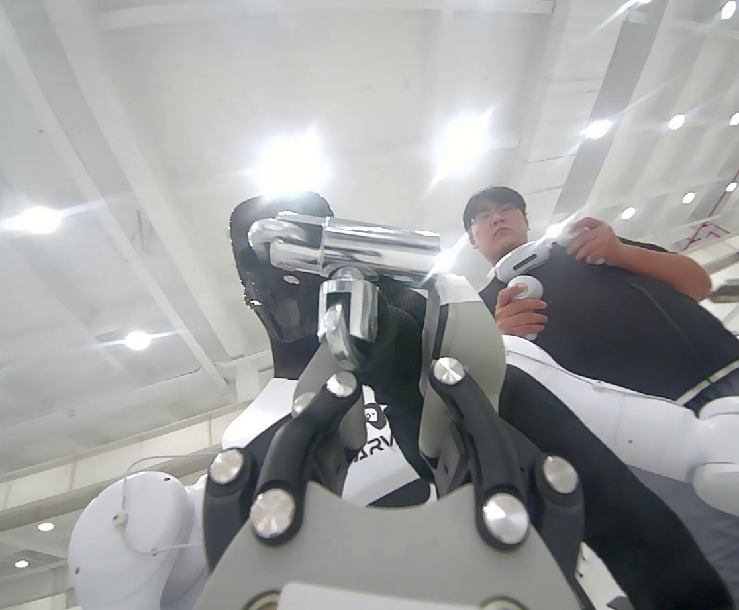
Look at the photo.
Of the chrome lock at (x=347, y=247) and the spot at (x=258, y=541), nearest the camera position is the spot at (x=258, y=541).
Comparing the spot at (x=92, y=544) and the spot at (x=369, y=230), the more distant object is the spot at (x=92, y=544).
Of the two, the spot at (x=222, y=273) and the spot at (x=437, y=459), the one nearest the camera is the spot at (x=437, y=459).
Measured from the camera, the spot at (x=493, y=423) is 6.8 cm away.
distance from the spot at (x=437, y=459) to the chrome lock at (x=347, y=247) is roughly 6.7 cm
